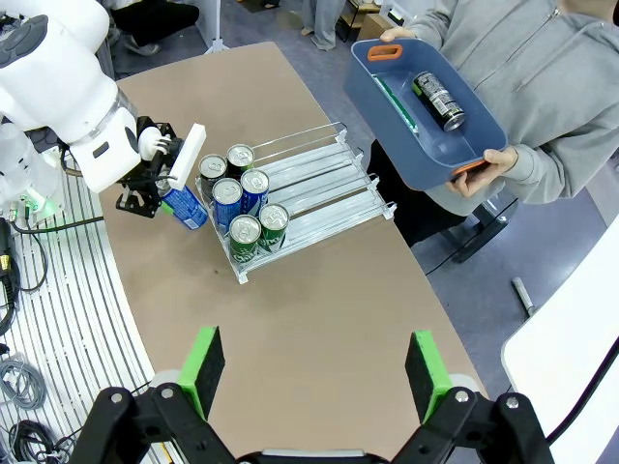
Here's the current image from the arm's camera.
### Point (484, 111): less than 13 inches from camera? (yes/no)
No.

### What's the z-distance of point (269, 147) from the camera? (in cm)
80.0

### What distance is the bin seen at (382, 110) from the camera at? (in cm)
54.3

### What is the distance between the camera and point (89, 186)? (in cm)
30.8

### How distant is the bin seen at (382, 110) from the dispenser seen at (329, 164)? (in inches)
10.9

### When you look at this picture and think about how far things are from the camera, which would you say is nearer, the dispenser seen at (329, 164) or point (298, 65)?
dispenser seen at (329, 164)

